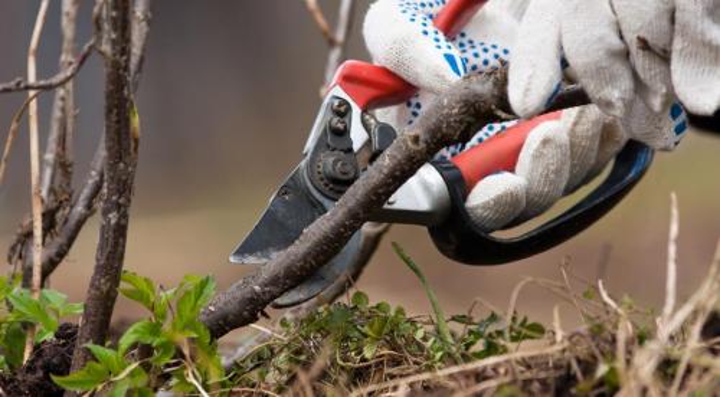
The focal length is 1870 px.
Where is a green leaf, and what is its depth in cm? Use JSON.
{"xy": [431, 298], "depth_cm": 86.1}
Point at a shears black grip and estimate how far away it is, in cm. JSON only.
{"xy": [542, 236], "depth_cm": 93.3}
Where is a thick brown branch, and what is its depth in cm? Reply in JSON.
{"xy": [360, 200], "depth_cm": 82.6}
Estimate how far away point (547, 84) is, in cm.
77.3
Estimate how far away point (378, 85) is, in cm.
90.9
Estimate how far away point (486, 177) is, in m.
0.921
